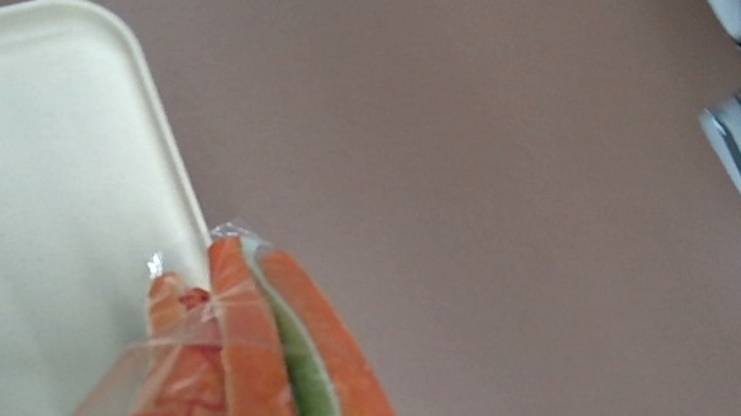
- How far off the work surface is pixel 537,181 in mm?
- roughly 0 millimeters
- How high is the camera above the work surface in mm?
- roughly 298 millimeters
